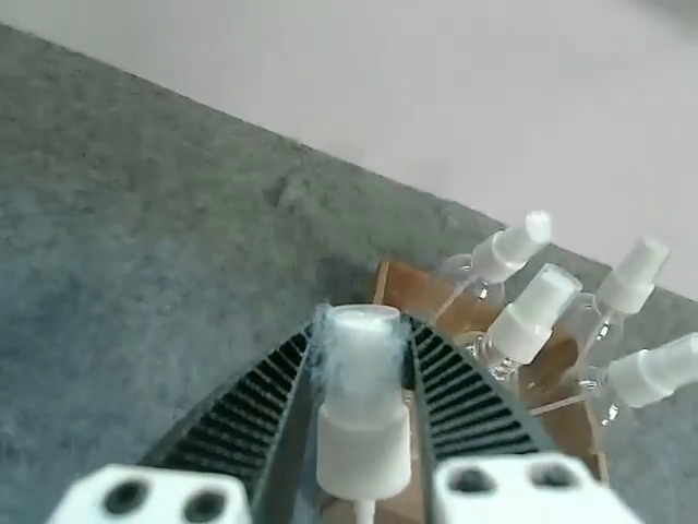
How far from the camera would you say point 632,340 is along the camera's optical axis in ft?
1.466

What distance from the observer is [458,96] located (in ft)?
1.311

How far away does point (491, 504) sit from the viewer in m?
0.070

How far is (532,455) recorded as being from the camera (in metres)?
0.083

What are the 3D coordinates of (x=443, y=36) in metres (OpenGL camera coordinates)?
(0.071, 0.167, -0.369)

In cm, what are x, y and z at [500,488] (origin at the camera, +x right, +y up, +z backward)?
(2.3, -3.4, -7.3)

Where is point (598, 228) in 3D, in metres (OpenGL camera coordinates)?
(0.239, 0.030, -0.472)

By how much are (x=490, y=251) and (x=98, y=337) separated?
0.698 feet

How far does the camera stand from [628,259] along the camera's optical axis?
0.266m

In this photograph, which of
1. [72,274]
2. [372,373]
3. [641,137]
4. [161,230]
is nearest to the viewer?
[372,373]

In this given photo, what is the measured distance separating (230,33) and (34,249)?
217 mm

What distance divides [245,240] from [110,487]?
281 millimetres

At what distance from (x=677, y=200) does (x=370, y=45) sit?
305mm

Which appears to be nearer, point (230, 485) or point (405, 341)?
point (230, 485)

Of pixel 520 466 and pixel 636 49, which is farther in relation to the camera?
pixel 636 49

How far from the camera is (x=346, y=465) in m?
0.126

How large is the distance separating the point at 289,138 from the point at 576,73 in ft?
0.780

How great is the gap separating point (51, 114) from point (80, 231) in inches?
4.63

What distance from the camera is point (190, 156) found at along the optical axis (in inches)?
15.17

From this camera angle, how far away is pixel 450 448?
8.8 cm

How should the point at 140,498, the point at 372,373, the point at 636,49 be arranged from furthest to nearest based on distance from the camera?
1. the point at 636,49
2. the point at 372,373
3. the point at 140,498

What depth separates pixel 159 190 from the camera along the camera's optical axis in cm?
35.1
